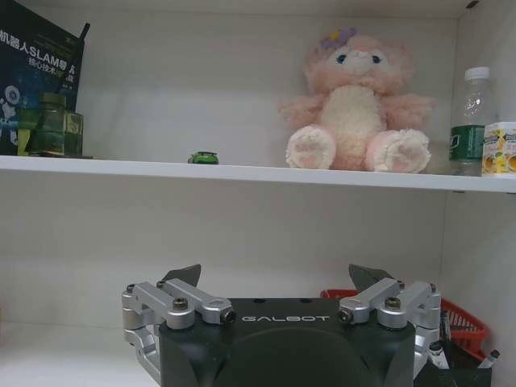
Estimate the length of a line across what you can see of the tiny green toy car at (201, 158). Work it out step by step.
Physical size ≈ 4.5 cm
Edges: (189, 158), (218, 158)
Size in the image = 218 − 189 = 29 px
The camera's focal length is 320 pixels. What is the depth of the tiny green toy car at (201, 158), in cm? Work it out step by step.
Depth = focal length × physical size / size in the image = 320 × 4.5 / 29 = 49.7 cm
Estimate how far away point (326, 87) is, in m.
0.548
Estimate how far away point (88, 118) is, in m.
0.658
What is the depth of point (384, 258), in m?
0.647
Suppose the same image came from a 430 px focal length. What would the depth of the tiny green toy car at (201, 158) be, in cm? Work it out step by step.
Depth = focal length × physical size / size in the image = 430 × 4.5 / 29 = 66.7 cm
